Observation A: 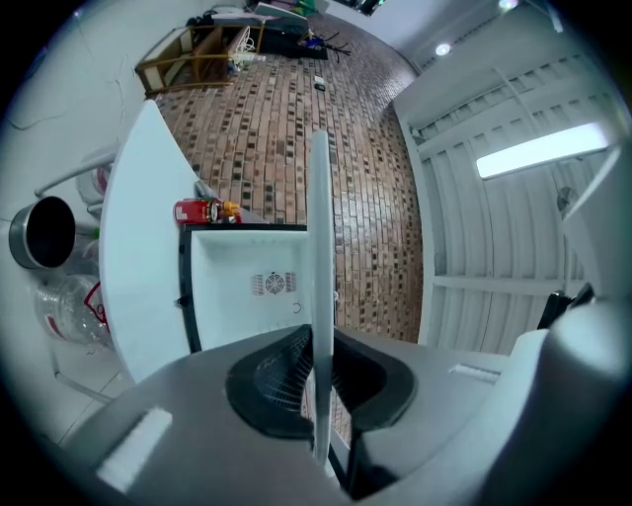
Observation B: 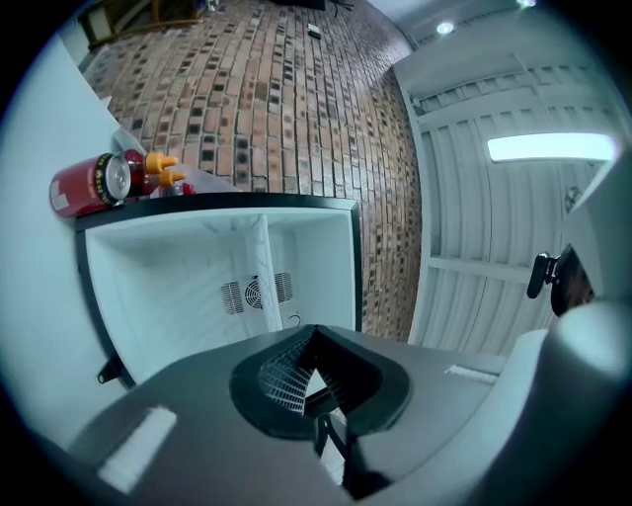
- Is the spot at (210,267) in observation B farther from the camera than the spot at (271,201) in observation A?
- no
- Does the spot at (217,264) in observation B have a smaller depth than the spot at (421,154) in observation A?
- yes
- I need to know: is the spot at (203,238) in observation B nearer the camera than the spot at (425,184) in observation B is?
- yes
